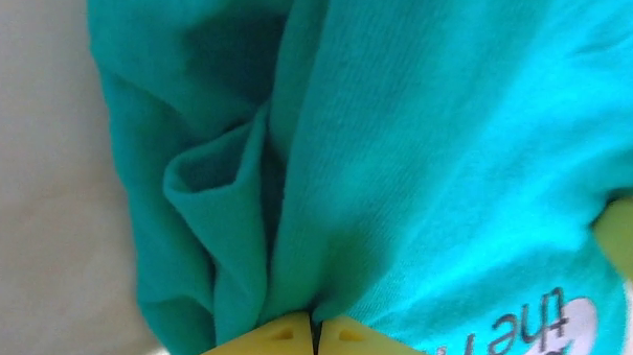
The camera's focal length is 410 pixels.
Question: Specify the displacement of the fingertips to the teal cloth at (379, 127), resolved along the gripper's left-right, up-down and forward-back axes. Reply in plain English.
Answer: The three-part move needed to put the fingertips on the teal cloth is 11 mm to the right, 49 mm up and 2 mm forward.

